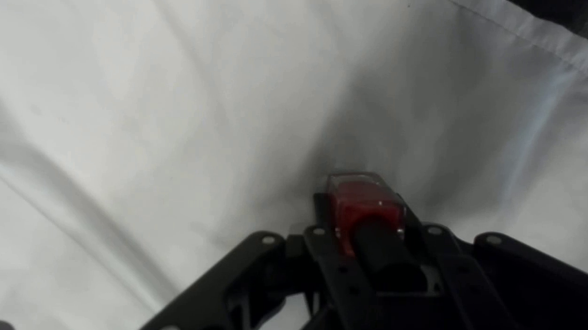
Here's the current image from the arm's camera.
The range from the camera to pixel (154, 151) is 17.3 cm.
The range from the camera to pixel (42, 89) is 16.7 cm.
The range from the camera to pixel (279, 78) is 16.1 cm.
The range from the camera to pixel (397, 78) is 15.9 cm.
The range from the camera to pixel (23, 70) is 16.6 cm.
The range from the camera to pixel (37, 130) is 17.2 cm.
